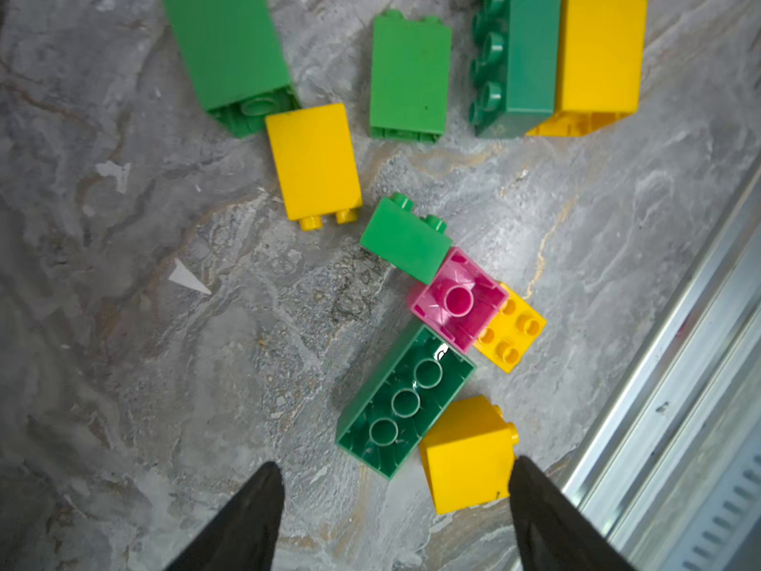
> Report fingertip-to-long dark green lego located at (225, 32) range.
about 14.3 centimetres
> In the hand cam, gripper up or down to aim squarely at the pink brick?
up
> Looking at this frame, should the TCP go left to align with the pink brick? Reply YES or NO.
NO
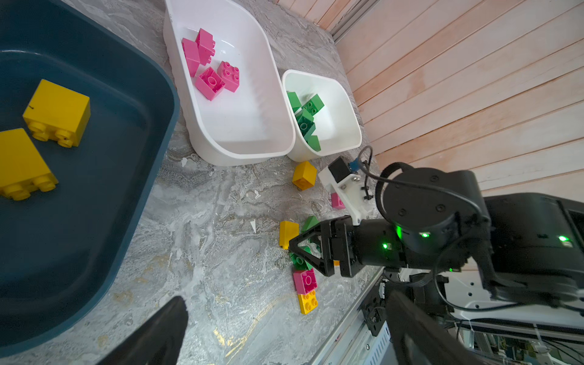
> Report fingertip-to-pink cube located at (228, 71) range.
about 34.4 centimetres
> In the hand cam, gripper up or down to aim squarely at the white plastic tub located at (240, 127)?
up
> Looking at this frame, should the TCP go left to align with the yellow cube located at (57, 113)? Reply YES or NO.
YES
